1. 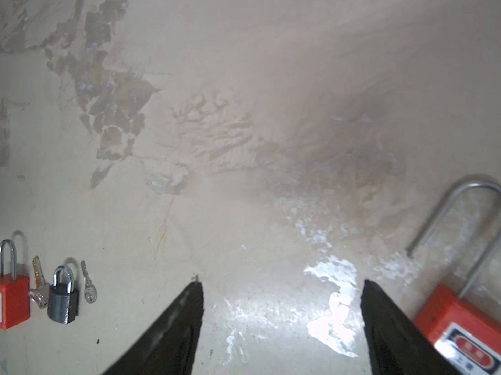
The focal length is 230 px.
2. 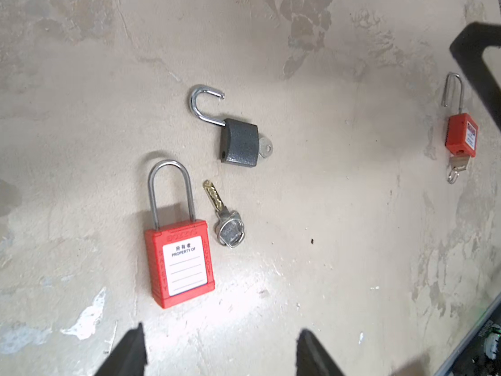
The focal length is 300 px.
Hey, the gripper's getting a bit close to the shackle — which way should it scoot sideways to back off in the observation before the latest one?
Left
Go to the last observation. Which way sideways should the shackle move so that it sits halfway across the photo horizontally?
Right
